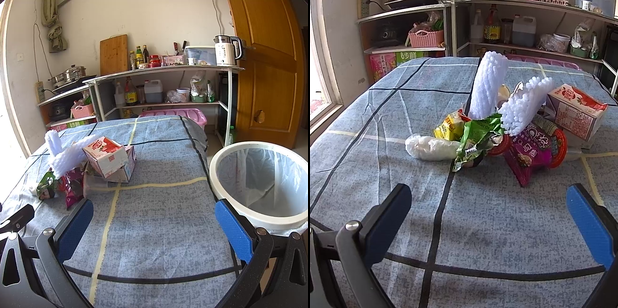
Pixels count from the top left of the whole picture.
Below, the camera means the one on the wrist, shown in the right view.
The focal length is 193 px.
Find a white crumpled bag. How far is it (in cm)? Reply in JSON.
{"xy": [430, 148], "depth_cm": 21.0}
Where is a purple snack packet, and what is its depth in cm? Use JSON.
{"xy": [530, 152], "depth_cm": 20.4}
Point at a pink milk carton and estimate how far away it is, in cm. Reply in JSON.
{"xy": [578, 111], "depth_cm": 19.9}
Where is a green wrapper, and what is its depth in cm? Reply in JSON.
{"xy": [478, 141], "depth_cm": 19.7}
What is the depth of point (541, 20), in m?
1.184
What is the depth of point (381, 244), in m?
0.065
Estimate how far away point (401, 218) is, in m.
0.088
